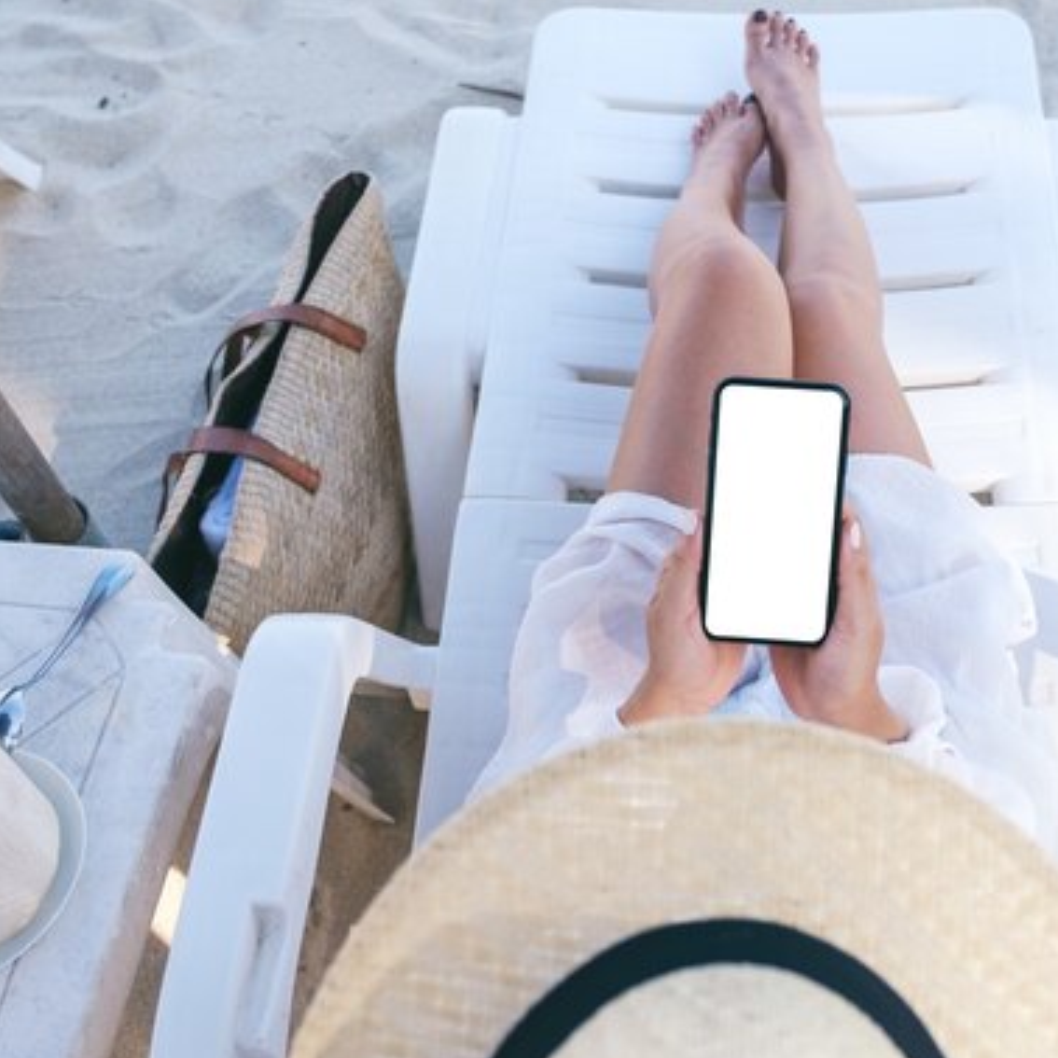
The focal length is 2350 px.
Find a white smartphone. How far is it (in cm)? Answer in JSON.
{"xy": [773, 510], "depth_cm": 136.3}
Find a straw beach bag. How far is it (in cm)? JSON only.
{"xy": [300, 443], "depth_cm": 168.3}
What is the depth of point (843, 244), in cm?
171.0
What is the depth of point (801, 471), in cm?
136.0
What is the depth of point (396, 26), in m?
2.332
